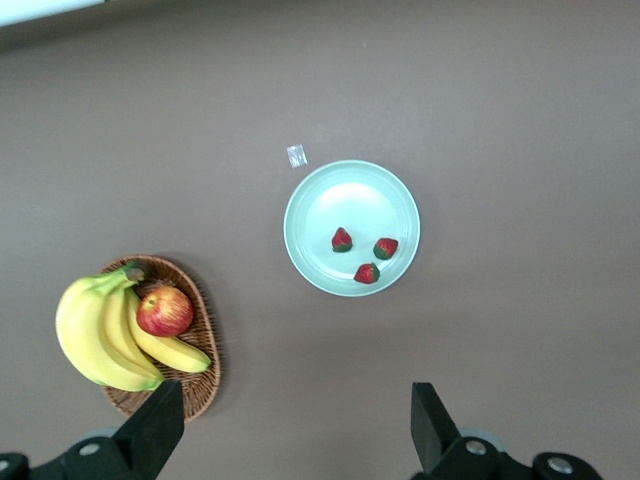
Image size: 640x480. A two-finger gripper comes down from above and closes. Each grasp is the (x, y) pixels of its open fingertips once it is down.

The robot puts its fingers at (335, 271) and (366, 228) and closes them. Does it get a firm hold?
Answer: No

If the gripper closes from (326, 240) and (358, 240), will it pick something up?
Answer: Yes

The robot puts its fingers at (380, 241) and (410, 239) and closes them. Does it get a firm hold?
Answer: No

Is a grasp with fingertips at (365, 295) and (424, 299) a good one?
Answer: No

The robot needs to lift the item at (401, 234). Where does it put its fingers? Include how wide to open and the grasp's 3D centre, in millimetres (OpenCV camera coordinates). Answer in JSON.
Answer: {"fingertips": [[370, 236], [420, 254]], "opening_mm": 78, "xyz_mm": [107, 1, 575]}

